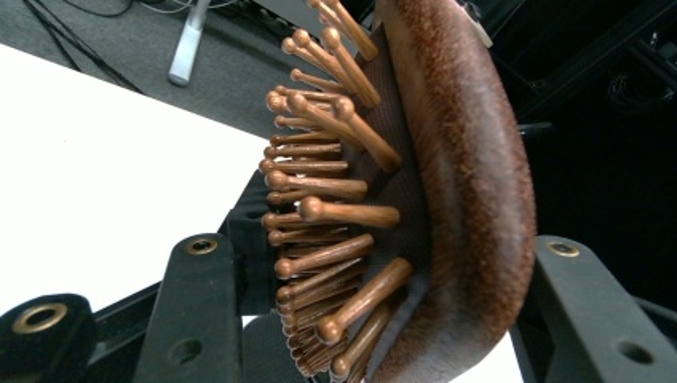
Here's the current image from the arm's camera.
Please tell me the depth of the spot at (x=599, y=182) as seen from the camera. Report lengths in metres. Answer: I'd say 1.109 m.
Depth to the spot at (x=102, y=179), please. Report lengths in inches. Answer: About 10.0 in from the camera.
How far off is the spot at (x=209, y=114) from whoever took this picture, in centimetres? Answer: I'd say 127.7 cm.
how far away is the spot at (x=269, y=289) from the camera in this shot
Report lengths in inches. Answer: The depth is 3.4 in.
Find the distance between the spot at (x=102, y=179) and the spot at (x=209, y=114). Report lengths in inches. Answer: Somewhere around 43.4 in.
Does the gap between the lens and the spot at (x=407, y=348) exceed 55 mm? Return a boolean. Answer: True
